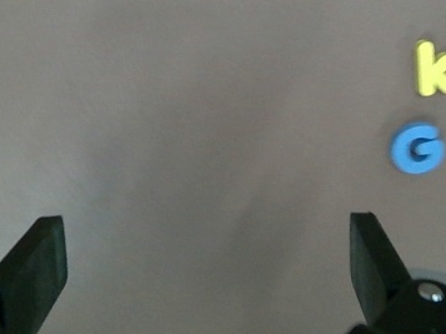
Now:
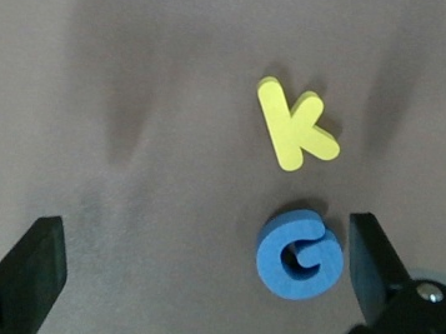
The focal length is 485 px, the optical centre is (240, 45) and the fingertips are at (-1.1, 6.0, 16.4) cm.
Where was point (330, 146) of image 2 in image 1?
out of view
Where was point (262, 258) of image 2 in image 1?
[396, 147]
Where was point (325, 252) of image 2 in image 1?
[435, 146]
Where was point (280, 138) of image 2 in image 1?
[424, 76]
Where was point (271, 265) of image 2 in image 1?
[401, 151]
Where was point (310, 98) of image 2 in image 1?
out of view
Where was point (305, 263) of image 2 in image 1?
[421, 152]
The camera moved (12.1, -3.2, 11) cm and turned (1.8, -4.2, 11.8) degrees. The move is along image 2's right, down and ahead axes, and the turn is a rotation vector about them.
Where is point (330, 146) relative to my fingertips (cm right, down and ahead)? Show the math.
Same point in image 1: out of view, so can't triangulate
Estimated depth ~ 17.2 cm
Right of the camera = (x - centre x) * depth / focal length = (330 - 240) * 17.2 / 485 = 3.2 cm
Down from the camera = (y - centre y) * depth / focal length = (146 - 45) * 17.2 / 485 = 3.6 cm
Offset = (right, down, depth) - fingertips = (3.2, 3.6, 17.2) - (-1.1, 6.0, 16.4) = (4.3, -2.4, 0.8) cm
Between the fingers? no
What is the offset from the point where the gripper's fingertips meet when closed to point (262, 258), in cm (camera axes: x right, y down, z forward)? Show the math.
Same point in image 1: (396, 147)
Lens distortion: small
Corrected for the turn = (396, 147) rotated by (-1.8, 4.2, -11.8) degrees = (457, 127)
Parallax in x = 457 - 262 = 195 px
Pixels from centre = 457 - 240 = 217 px
Depth = (focal length * move right - pixels from centre * move ahead) / parallax = (485 * 12.1 - 217 * 11) / 195 = (5868.5 - 2387) / 195 = 3481.5 / 195 = 17.9 cm
Right of the camera = (x - centre x) * depth / focal length = (262 - 240) * 17.9 / 485 = 0.8 cm
Down from the camera = (y - centre y) * depth / focal length = (258 - 45) * 17.9 / 485 = 7.9 cm
Offset = (right, down, depth) - fingertips = (0.8, 7.9, 17.9) - (-1.1, 6.0, 16.4) = (1.9, 1.9, 1.5) cm
Between the fingers? no
